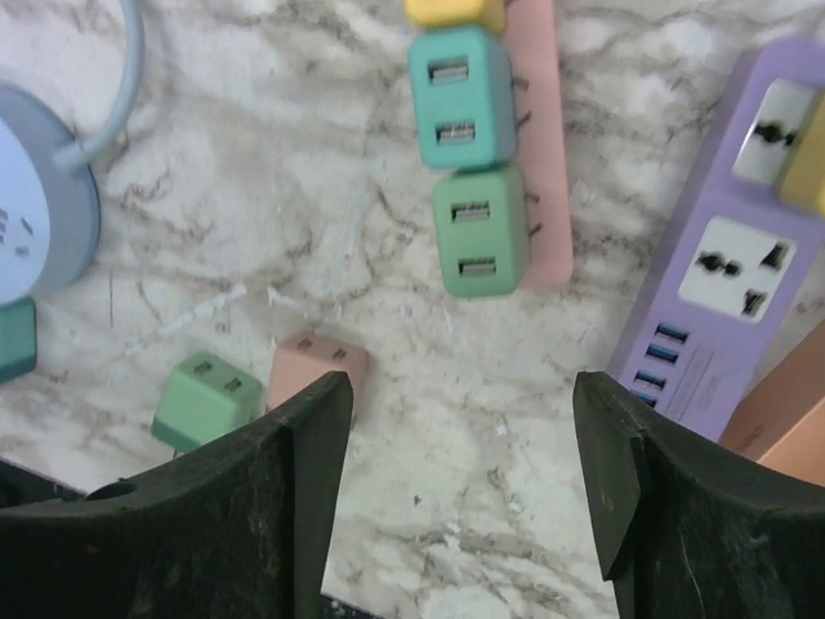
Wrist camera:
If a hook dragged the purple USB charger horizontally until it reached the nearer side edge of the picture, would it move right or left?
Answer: right
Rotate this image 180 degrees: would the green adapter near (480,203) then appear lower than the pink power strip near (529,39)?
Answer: no
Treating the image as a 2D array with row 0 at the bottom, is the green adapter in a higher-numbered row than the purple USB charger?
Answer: yes
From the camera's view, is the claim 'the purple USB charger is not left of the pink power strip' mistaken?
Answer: no
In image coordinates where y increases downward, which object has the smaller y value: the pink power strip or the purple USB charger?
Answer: the pink power strip
